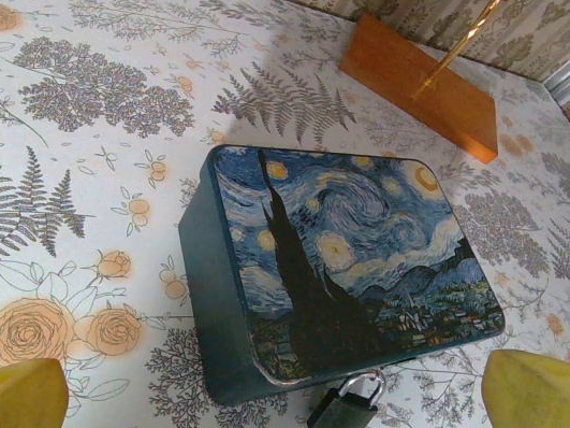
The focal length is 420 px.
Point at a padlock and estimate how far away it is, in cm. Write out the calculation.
Position in the image: (348, 410)
Edges: (329, 390), (370, 420)
Size in the image = sqrt((370 - 329)**2 + (420 - 390)**2) = 51 px
True size ~ 2.9 cm
Distance = focal length * true size / size in the image = 420 * 2.9 / 51 = 23.9 cm
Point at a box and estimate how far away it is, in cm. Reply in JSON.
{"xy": [348, 254], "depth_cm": 22.7}
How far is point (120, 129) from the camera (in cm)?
30.0
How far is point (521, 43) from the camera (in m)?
0.65
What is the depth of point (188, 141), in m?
0.32
